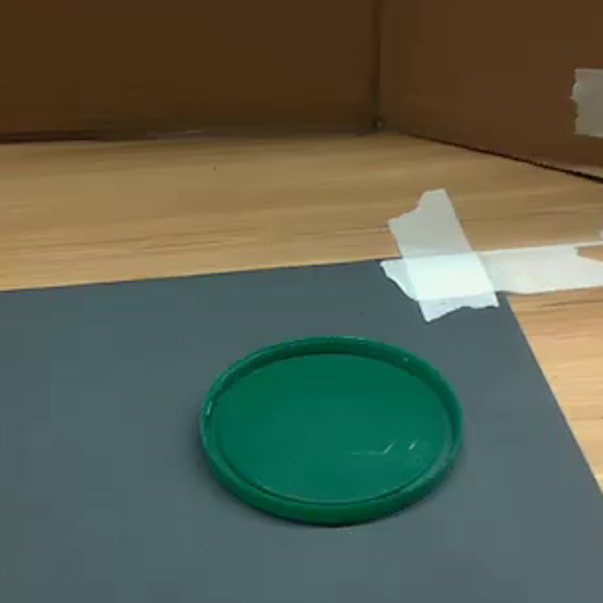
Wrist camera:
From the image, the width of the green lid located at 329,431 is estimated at 8.7 centimeters.
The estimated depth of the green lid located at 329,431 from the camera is 40.2 centimeters.
